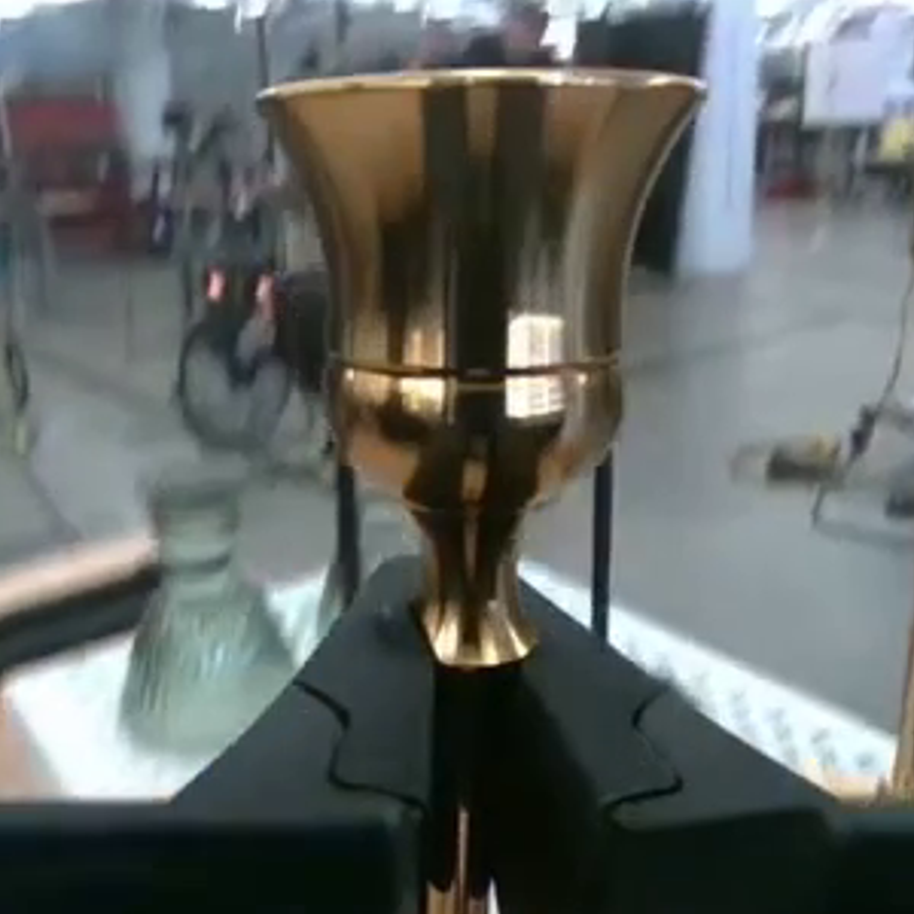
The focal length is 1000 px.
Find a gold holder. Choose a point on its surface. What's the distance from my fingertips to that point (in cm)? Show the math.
Where the fingertips would meet: at (453, 599), depth: about 10.9 cm
Gold holder: at (470, 172), depth: about 7.3 cm
Forward = object depth - fingertip depth = 7.3 - 10.9 = -3.6 cm
Right of the fingertips: about -0.2 cm
Down from the fingertips: about -3.8 cm
Distance = sqrt(forward^2 + right^2 + down^2) = sqrt((-3.6)^2 + (-0.2)^2 + (-3.8)^2) = 5.2 cm
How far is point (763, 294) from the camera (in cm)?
568.1
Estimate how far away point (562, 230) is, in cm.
7.6
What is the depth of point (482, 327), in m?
0.077
